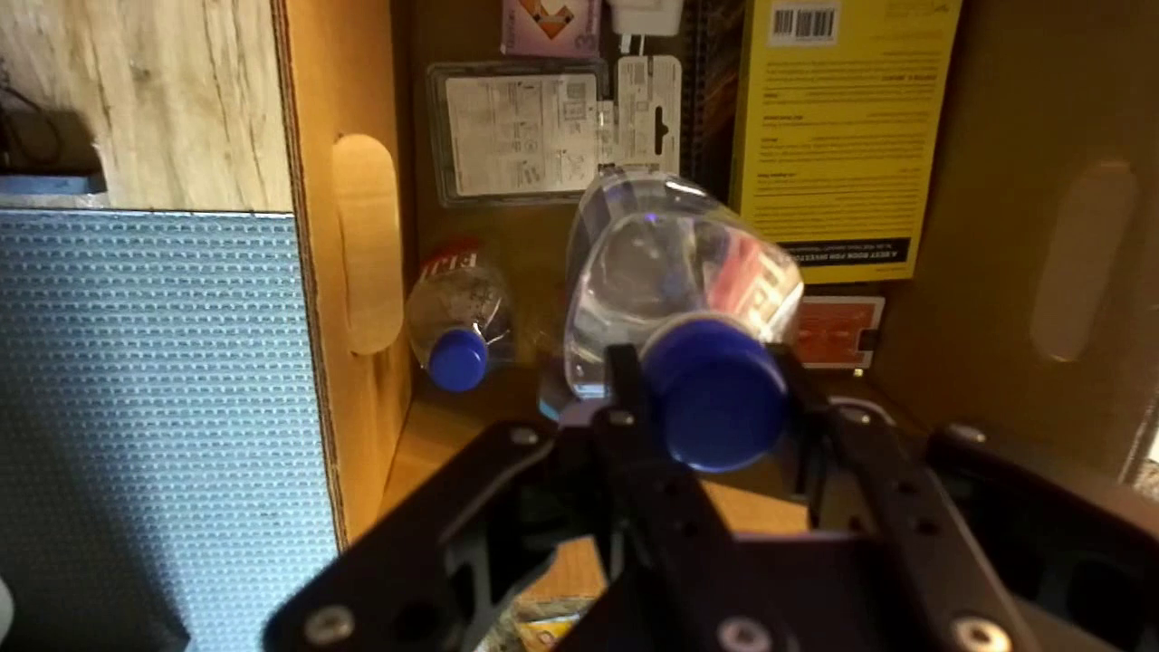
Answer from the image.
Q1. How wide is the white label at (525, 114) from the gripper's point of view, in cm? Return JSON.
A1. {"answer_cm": 9.6}

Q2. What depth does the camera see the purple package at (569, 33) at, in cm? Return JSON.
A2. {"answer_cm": 39.5}

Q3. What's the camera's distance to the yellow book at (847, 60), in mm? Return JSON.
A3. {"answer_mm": 431}

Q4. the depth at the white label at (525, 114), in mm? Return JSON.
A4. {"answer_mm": 434}

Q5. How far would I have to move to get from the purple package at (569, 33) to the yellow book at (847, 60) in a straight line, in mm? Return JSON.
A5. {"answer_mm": 183}

